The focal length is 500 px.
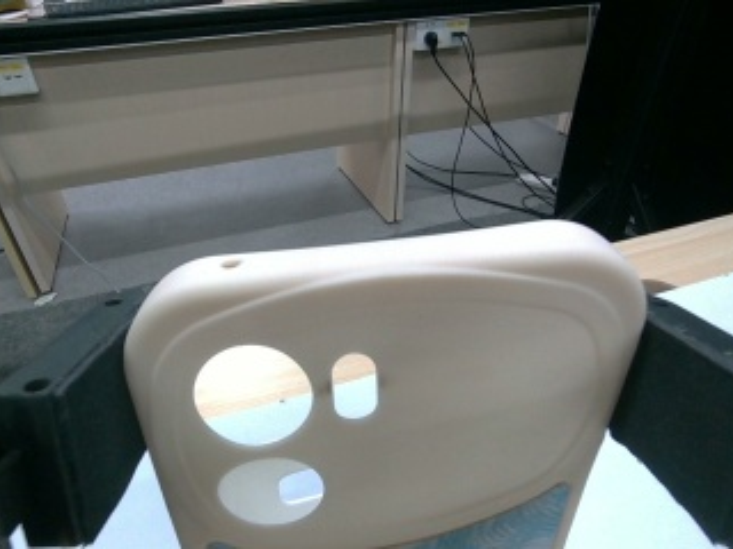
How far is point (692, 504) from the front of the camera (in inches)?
3.03

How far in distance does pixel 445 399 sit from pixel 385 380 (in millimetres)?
11

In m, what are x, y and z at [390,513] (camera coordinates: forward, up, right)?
(0.090, -0.043, 0.004)

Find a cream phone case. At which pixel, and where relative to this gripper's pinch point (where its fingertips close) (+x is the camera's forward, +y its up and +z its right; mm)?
(424,378), offset (-34, -9, 7)

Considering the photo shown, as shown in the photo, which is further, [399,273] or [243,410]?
[243,410]

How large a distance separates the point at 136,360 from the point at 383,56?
5.154 feet

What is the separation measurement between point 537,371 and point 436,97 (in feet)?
5.42

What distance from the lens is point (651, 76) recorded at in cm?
121.1

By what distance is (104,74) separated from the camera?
4.155ft

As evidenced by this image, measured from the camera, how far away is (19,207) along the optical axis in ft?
4.65

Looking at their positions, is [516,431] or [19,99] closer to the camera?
[516,431]

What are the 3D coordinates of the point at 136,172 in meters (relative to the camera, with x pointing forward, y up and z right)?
(1.453, 0.307, -0.694)

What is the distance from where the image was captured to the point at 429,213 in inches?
73.68

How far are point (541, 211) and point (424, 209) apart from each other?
42.1 centimetres

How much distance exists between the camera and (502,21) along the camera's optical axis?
154.3cm

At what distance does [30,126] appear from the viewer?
1275mm

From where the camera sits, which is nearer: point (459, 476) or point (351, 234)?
point (459, 476)

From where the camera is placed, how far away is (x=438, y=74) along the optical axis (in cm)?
156.8
